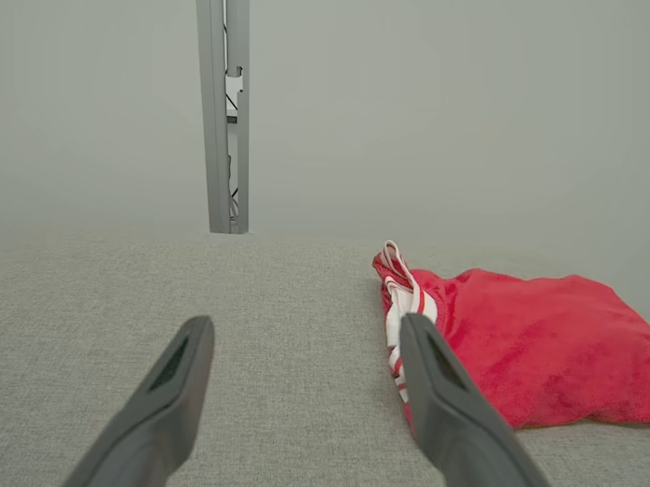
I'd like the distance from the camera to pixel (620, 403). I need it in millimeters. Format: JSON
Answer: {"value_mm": 281}
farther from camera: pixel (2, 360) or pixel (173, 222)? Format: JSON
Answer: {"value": "pixel (173, 222)"}
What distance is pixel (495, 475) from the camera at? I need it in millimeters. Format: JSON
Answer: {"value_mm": 66}
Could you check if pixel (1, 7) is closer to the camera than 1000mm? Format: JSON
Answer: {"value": true}
